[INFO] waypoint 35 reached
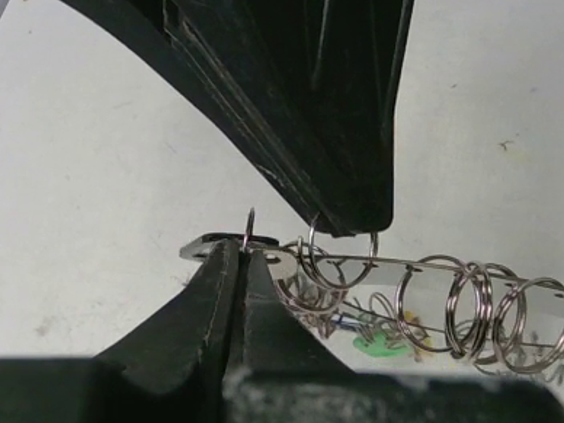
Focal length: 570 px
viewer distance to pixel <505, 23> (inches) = 16.8
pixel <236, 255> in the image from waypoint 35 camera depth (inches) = 5.3
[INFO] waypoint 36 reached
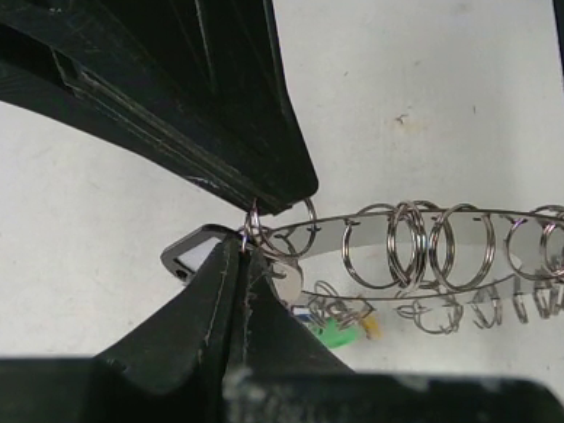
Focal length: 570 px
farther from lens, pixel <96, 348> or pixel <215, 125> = pixel <96, 348>
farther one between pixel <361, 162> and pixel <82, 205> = pixel <82, 205>
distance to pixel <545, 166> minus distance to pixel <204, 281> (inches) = 9.8
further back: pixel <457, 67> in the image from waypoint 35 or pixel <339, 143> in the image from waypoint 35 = pixel <457, 67> in the image from waypoint 35
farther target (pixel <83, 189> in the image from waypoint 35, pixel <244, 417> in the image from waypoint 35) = pixel <83, 189> in the image from waypoint 35
